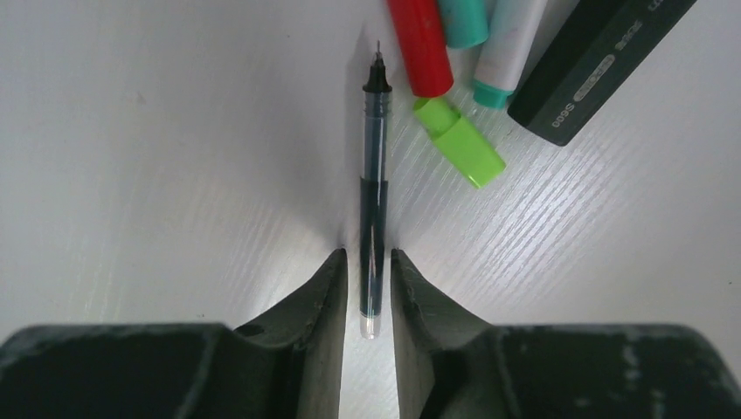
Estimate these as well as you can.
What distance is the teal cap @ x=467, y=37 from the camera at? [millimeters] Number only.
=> 102
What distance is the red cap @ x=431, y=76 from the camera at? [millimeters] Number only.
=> 106
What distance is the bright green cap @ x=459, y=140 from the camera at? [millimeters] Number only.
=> 116
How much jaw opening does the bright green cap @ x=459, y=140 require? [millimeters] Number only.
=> 13
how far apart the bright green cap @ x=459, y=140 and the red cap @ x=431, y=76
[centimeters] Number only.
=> 2.2
